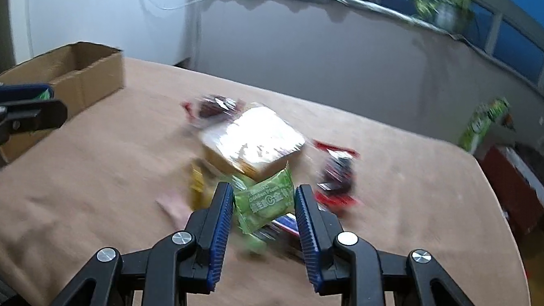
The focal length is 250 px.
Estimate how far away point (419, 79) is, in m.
0.71
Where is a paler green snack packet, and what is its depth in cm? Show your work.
Location: (264, 201)
Edges: (257, 183), (274, 219)
Size in the image = sqrt((274 - 257)**2 + (219 - 183)**2) = 40 px
Real size ~ 2.0 cm
Distance = focal length * real size / size in the image = 250 * 2.0 / 40 = 12.5 cm
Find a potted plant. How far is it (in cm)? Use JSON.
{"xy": [444, 7], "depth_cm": 55.6}
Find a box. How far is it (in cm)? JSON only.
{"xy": [83, 72], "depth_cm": 27.9}
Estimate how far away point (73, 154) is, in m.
0.23
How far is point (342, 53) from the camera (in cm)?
74.8
